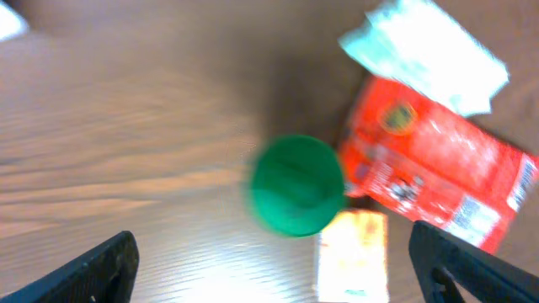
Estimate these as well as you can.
<question>Compute the distance along the gripper's forward axis from the finger tips to the green lid. In inches, please.</question>
<answer>2.8 inches</answer>
<question>Tell me if the green lid is further right than the fingers. Yes or no?</question>
<answer>Yes</answer>
<question>Estimate the left/right move needed to align the gripper with the red packet at [450, 177]. In inches, please.</question>
<answer>Right: 5.8 inches</answer>
<question>How far ahead of the fingertips is the red packet at [450, 177], measured along the gripper's pointing direction? In inches, please.</question>
<answer>4.6 inches</answer>
